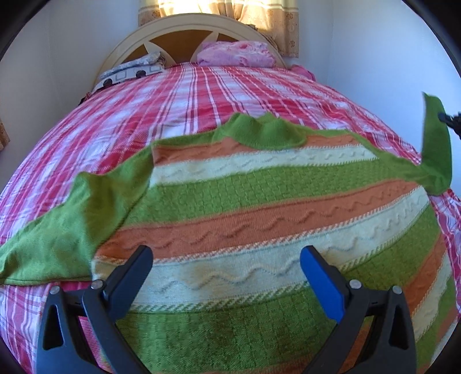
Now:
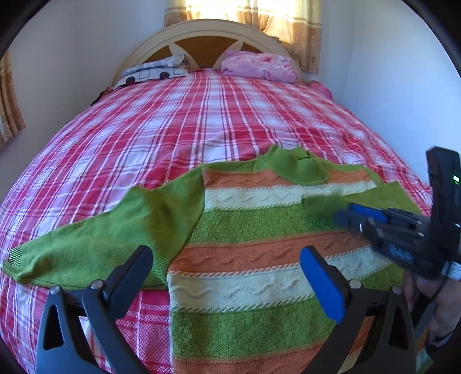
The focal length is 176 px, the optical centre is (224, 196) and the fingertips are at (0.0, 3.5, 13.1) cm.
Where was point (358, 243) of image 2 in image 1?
[350, 212]
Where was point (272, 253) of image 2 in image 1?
[221, 232]
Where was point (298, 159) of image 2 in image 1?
[264, 123]
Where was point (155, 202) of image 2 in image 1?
[100, 187]
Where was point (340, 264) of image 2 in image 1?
[325, 243]
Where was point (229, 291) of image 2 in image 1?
[161, 283]
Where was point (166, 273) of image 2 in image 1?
[92, 259]
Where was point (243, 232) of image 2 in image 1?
[186, 208]
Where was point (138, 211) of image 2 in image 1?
[81, 197]
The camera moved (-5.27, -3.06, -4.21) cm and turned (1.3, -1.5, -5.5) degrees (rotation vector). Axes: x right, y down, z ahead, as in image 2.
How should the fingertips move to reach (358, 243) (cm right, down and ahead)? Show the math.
Match in image 1: (350, 212)
Lens distortion: too large to triangulate
Depth by eye: about 17.0 cm
Right of the camera: about 16.9 cm
Down from the camera: about 6.0 cm
Offset = (right, down, depth) - fingertips = (16.9, 6.0, 17.0) - (0.0, 3.5, 13.1) = (16.9, 2.5, 3.9) cm
Between the fingers? no
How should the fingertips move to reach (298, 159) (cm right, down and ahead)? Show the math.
Match in image 1: (264, 123)
Lens distortion: too large to triangulate
Depth by eye: about 27.8 cm
Right of the camera: about 12.7 cm
Down from the camera: about -6.2 cm
Offset = (right, down, depth) - fingertips = (12.7, -6.2, 27.8) - (0.0, 3.5, 13.1) = (12.7, -9.7, 14.7) cm
Between the fingers? no
